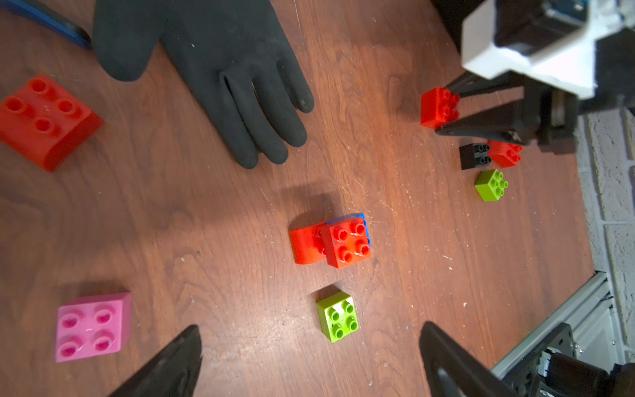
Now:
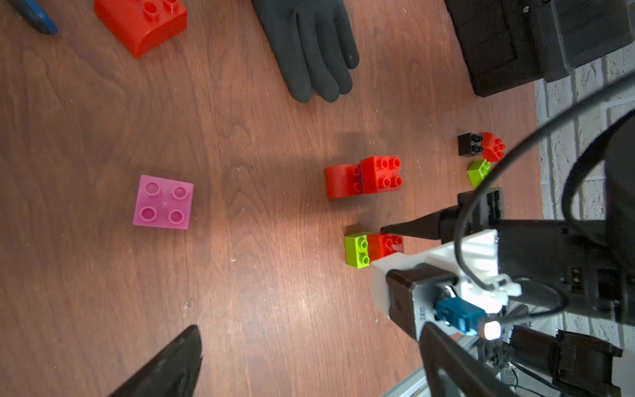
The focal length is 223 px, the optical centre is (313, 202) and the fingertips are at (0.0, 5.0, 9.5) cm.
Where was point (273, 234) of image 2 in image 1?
[232, 319]
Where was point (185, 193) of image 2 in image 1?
[112, 313]
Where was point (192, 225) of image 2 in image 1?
[134, 334]
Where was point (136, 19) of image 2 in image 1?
[34, 138]
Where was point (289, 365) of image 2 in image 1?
out of view
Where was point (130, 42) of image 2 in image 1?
[36, 159]
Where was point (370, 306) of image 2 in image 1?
[361, 369]
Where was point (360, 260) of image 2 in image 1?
[333, 334]
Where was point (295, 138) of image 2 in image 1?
[248, 206]
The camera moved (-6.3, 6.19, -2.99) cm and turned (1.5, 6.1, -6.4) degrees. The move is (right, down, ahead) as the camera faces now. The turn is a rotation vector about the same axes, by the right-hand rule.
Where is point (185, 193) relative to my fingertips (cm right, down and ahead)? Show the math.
In image 1: (112, 313)
Lens distortion: small
Without the rotation = (112, 313) rotated by (-1.5, -6.1, 6.4) degrees = (47, 306)
Disparity in x = 47 - 185 = -138 px
Pixels from centre = 47 - 313 = -266 px
Depth = (focal length · move right - pixels from centre · move ahead) / disparity = (223 · (-6.3) - (-266) · (-2.99)) / (-138) = (-1404.9 - 795.34) / (-138) = -2200.24 / (-138) = 15.9 cm
Right of the camera = (x - centre x) · depth / focal length = (185 - 313) · 15.9 / 223 = -9.1 cm
Down from the camera = (y - centre y) · depth / focal length = (193 - 202) · 15.9 / 223 = -0.6 cm
From the fingertips = (right, down, depth) - fingertips = (-9.1, -0.6, 15.9) - (0.0, 5.0, 9.5) = (-9.1, -5.6, 6.4) cm
If I closed now, would that point be between the fingertips? no
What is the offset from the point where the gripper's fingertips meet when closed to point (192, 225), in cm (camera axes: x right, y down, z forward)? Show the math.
In image 1: (134, 334)
Lens distortion: small
Without the rotation = (134, 334) rotated by (-1.5, -6.1, 6.4) degrees = (71, 332)
Disparity in x = 71 - 192 = -121 px
Pixels from centre = 71 - 313 = -242 px
Depth = (focal length · move right - pixels from centre · move ahead) / disparity = (223 · (-6.3) - (-242) · (-2.99)) / (-121) = (-1404.9 - 723.58) / (-121) = -2128.48 / (-121) = 17.6 cm
Right of the camera ≈ -9.6 cm
Down from the camera ≈ 1.6 cm
From the fingertips = (right, down, depth) - fingertips = (-9.6, 1.6, 17.6) - (0.0, 5.0, 9.5) = (-9.6, -3.4, 8.1) cm
If I closed now, would that point be between the fingertips? no
